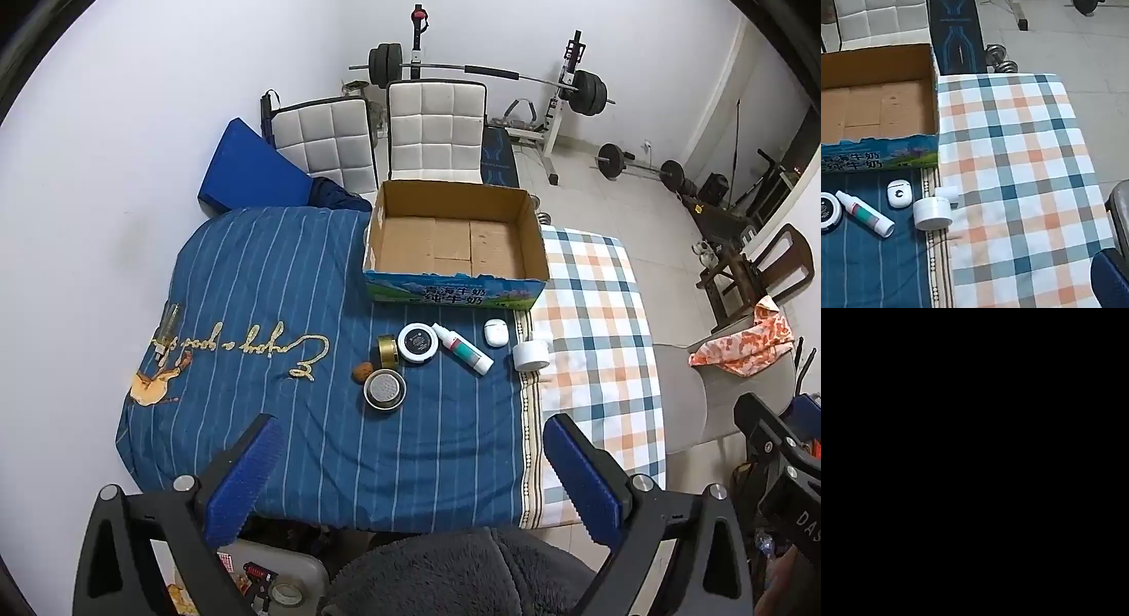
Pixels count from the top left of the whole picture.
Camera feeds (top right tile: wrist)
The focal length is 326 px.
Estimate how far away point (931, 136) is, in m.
0.554
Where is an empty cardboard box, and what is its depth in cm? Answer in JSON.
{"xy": [858, 107], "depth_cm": 71.7}
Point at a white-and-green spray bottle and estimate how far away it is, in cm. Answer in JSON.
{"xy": [865, 212], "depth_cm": 56.6}
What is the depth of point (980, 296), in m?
0.514
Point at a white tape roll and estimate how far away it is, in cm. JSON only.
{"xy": [933, 211], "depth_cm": 54.1}
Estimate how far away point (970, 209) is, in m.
0.599
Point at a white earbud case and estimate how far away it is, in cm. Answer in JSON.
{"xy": [899, 192], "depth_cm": 60.2}
